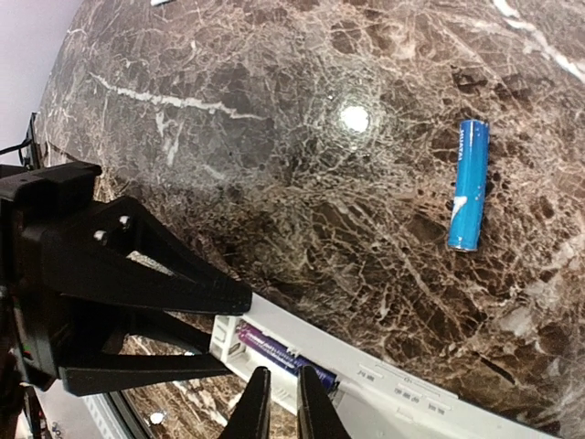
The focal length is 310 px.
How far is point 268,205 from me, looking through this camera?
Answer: 14.0 centimeters.
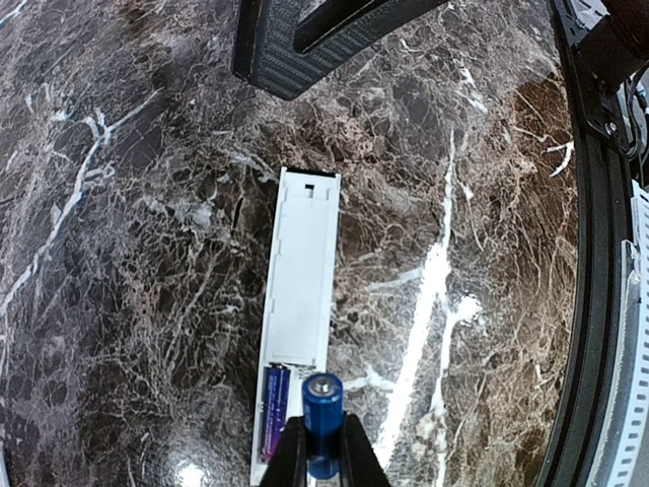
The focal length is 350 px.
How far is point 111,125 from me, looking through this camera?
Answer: 18.6 centimeters.
